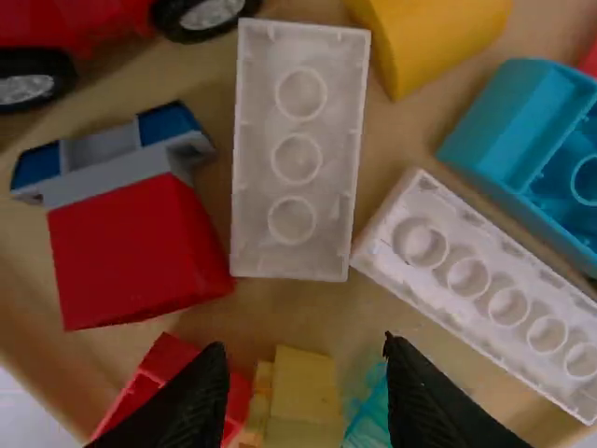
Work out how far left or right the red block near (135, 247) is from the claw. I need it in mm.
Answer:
About 39 mm to the left, I think.
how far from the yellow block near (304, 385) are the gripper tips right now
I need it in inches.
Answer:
roughly 0.4 in
